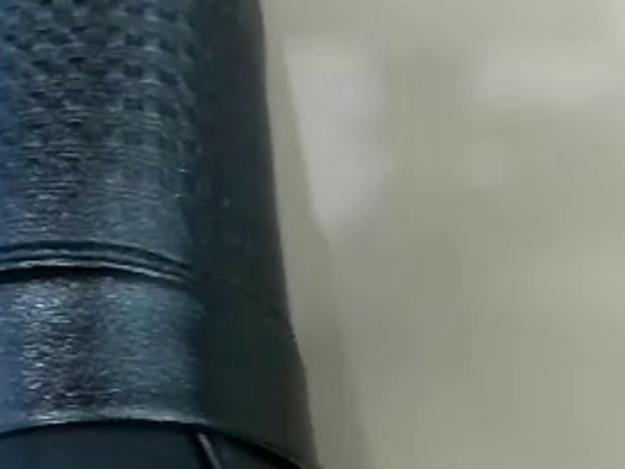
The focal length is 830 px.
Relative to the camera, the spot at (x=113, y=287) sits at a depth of 11.6 centimeters.
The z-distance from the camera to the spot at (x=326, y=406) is 19.8 centimeters.
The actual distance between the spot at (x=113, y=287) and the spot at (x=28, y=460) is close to 2.7 centimeters.
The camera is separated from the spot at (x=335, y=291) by 19.2 centimeters.
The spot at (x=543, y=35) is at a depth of 17.9 centimeters.
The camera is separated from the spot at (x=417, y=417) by 19.7 centimeters.
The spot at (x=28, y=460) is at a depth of 10.4 centimeters.
